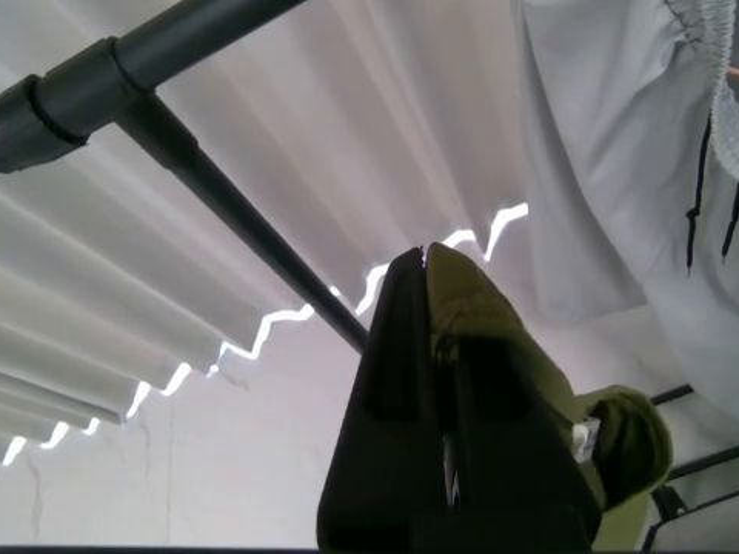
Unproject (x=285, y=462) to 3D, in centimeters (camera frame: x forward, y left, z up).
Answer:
(135.3, 22.7, -50.5)

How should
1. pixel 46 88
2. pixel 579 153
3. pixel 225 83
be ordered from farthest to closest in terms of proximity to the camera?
pixel 225 83
pixel 579 153
pixel 46 88

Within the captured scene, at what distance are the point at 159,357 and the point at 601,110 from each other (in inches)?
57.32

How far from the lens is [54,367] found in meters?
1.424

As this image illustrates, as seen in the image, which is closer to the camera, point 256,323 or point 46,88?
point 46,88

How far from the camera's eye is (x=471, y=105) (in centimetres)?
111.2

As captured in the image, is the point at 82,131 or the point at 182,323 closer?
the point at 82,131

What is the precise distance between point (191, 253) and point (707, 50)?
1.184 meters

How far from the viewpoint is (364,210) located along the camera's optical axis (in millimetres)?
1320

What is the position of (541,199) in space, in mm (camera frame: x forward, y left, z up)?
(527, -184, 83)

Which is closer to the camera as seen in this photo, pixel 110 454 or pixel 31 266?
pixel 31 266

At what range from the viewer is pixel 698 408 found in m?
1.014

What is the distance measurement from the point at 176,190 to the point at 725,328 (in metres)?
1.028

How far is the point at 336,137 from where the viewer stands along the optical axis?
1119mm

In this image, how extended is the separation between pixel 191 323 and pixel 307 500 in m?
0.594

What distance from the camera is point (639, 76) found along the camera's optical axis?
1.221 feet

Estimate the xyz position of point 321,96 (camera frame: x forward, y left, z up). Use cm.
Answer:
(102.7, 9.9, 37.3)

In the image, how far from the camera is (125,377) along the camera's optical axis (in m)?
1.571

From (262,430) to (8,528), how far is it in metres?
0.980

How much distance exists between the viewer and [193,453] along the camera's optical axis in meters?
1.484

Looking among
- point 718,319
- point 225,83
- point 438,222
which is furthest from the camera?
point 438,222

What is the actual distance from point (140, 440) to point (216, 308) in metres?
0.527

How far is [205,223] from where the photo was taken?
3.955 feet
